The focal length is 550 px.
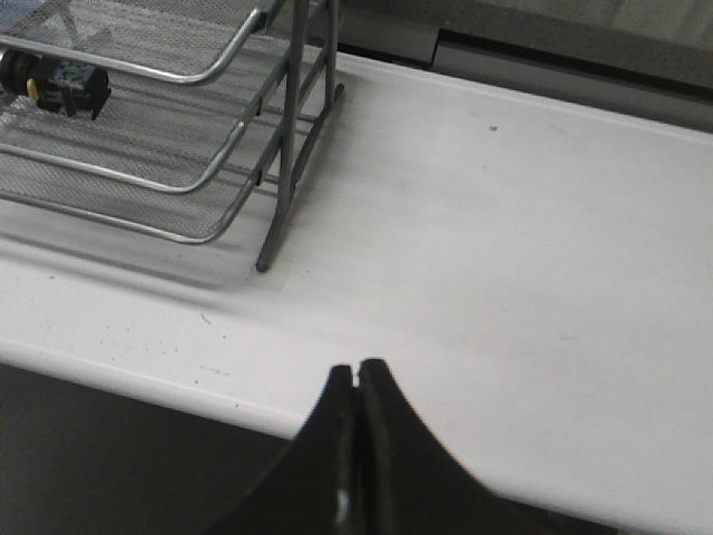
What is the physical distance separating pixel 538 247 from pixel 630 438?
6.85 inches

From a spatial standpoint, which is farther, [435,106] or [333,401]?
[435,106]

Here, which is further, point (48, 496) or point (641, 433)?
point (48, 496)

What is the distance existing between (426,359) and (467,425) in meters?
0.053

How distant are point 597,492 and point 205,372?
25.9cm

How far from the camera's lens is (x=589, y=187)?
551mm

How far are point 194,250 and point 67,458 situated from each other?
0.679 meters

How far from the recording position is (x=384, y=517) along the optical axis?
0.062m

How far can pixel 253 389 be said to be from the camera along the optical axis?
1.185ft

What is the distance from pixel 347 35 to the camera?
0.655 metres

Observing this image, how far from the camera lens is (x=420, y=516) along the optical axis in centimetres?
6.1

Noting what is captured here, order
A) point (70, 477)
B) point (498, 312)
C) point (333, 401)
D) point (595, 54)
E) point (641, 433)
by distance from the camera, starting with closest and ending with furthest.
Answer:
point (333, 401)
point (641, 433)
point (498, 312)
point (595, 54)
point (70, 477)

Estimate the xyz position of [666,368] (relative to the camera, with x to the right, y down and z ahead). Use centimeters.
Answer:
(23.3, 8.5, 41.2)

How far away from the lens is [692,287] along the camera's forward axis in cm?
47.3

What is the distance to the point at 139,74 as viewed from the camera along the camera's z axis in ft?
1.012

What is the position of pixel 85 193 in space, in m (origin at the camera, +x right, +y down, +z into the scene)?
(-0.217, -0.050, 0.448)

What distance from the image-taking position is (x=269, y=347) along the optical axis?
0.385 meters

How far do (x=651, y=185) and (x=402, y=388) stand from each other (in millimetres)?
367

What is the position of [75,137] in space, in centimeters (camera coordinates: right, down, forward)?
(-24.7, -10.4, 49.3)

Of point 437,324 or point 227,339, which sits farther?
point 437,324

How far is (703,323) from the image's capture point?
447 mm

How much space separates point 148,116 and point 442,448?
0.512 metres

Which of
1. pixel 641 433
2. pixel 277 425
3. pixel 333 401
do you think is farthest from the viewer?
pixel 641 433
